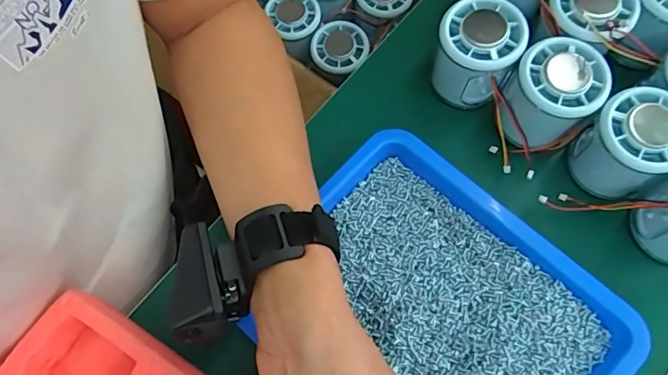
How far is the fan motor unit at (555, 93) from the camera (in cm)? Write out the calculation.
Edge pixels: (548, 38), (548, 146)
Real size ≈ 7.3 cm
Size in pixels = 146 - 38 = 108 px
Focal length ≈ 480 px
Depth = focal length × real size / size in pixels = 480 × 7.3 / 108 = 32.4 cm
